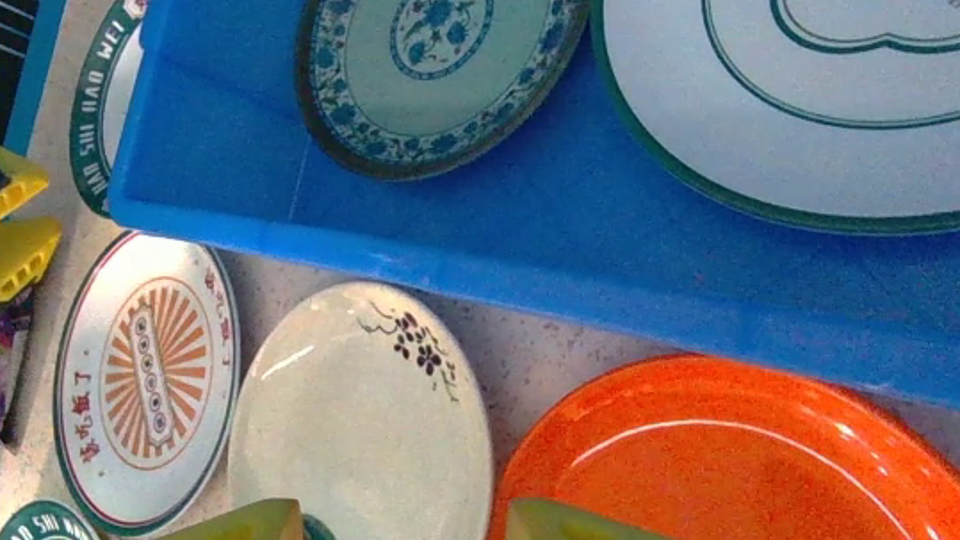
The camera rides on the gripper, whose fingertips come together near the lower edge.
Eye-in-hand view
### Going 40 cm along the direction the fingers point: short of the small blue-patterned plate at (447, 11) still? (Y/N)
N

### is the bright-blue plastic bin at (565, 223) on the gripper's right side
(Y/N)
Y

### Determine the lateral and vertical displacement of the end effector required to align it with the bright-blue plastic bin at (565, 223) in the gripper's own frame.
6.3 cm right and 2.7 cm down

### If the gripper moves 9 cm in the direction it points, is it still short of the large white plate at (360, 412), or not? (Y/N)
Y

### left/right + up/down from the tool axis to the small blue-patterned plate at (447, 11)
2.2 cm right and 4.1 cm up

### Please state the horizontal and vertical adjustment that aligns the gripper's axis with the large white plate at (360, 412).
1.7 cm left and 12.2 cm down

